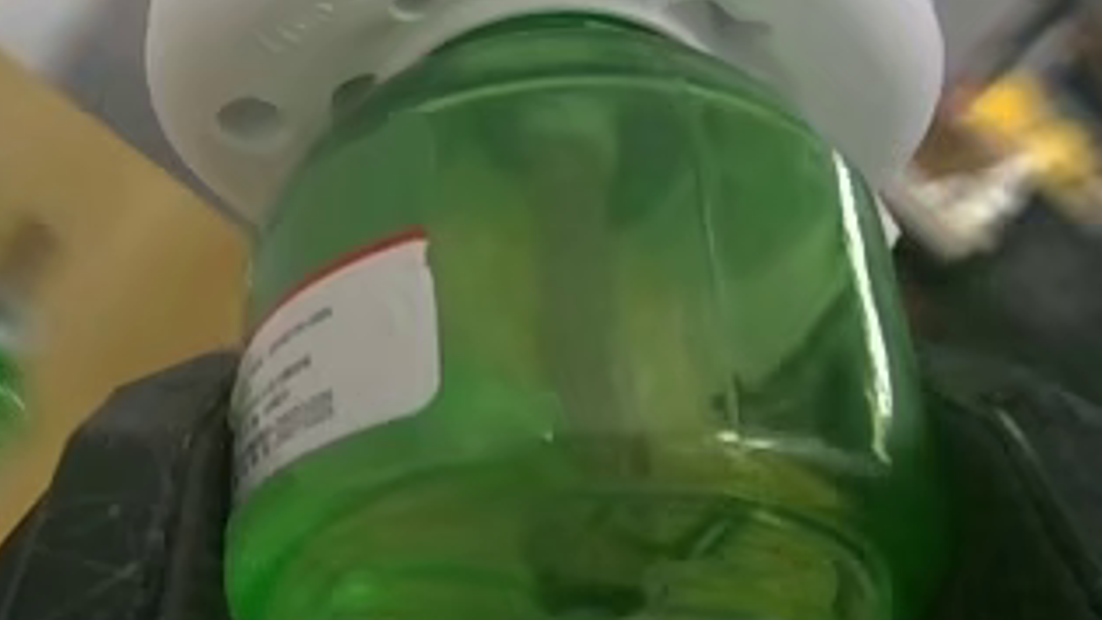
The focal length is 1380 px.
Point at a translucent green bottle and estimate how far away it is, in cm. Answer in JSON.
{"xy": [578, 436], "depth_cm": 6.7}
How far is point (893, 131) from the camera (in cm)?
10.1
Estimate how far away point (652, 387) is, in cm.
6.8
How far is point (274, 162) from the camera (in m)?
0.102
